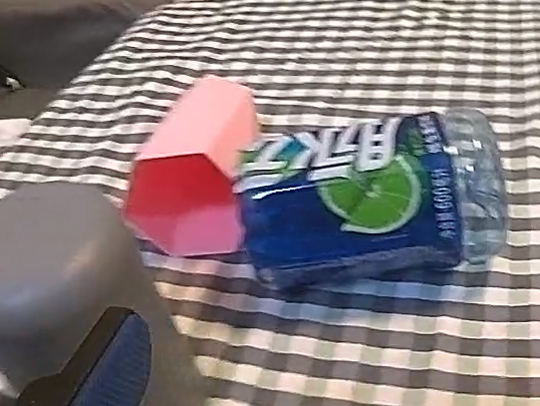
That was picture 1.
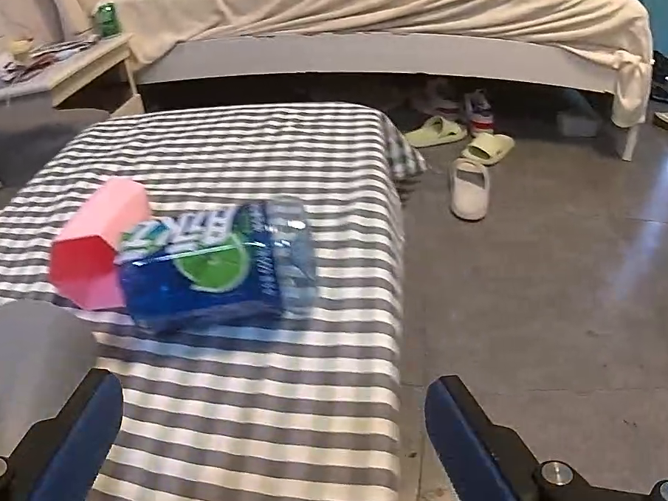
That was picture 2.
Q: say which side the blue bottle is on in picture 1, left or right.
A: right
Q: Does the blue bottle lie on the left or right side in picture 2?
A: left
